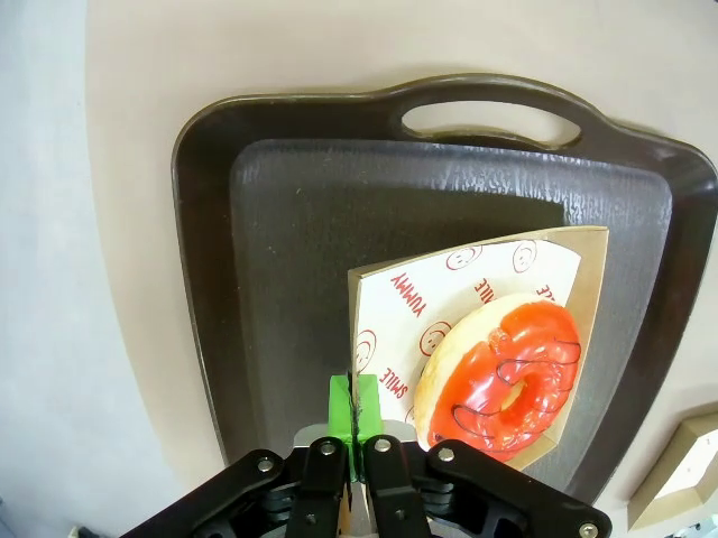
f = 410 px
Input: Could you estimate how far the red donut at (505, 376) is from the camera? Measure in cm.
Output: 15.6 cm.
Input: Could you estimate how far the box at (387, 304) is from the camera? Measure in cm.
Output: 14.8 cm.
Input: Could you estimate how far the spot at pixel (126, 195) is from the camera? Measure in cm.
Output: 19.8 cm.
